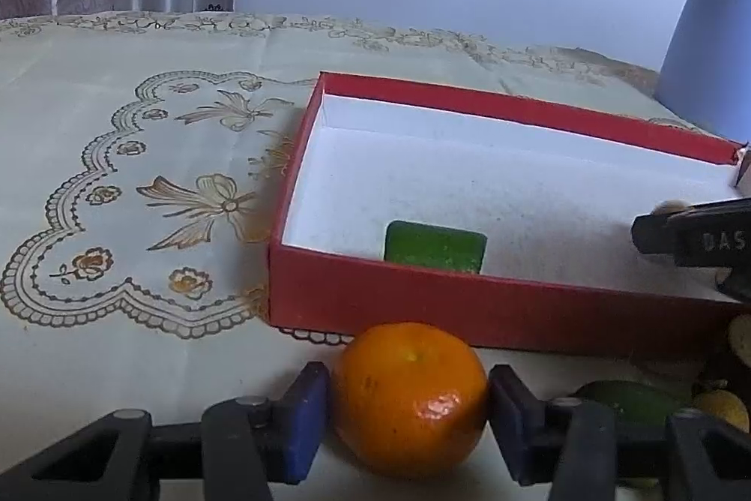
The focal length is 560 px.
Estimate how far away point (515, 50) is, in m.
0.619
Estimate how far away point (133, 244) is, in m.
0.213
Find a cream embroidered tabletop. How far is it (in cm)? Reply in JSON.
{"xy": [52, 127], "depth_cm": 28.9}
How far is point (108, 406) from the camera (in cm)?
14.7
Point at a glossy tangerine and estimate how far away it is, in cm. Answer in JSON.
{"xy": [408, 401], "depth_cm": 13.0}
